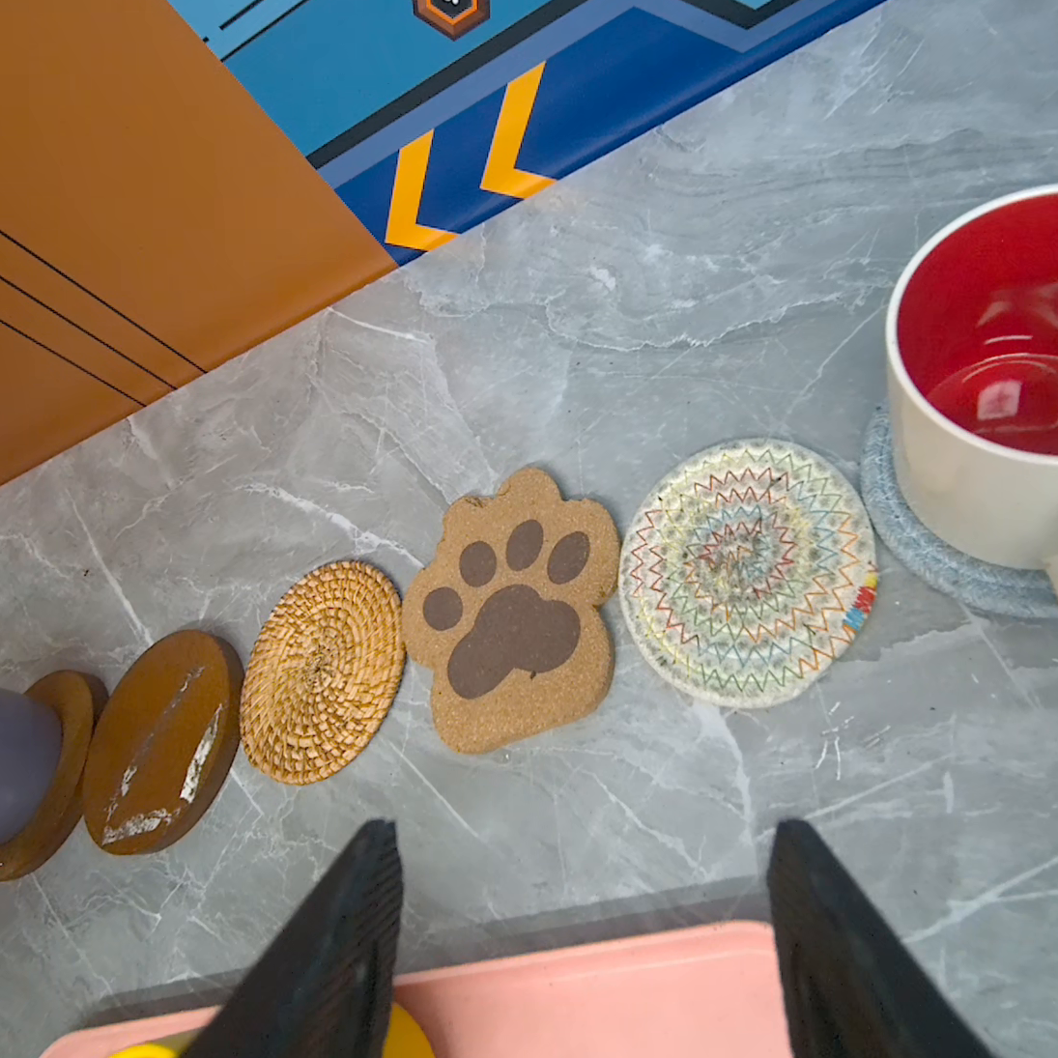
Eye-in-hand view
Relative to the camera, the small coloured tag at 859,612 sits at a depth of 240 millimetres.
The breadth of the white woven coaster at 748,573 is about 105 millimetres.
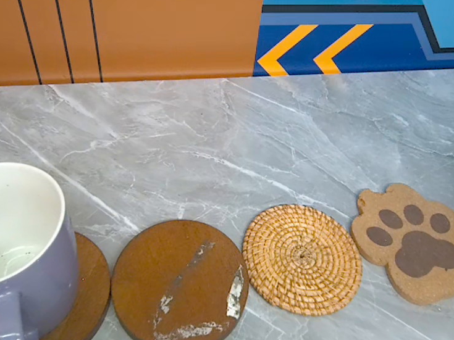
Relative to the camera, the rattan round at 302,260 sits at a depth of 365 millimetres.
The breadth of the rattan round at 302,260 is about 108 millimetres.
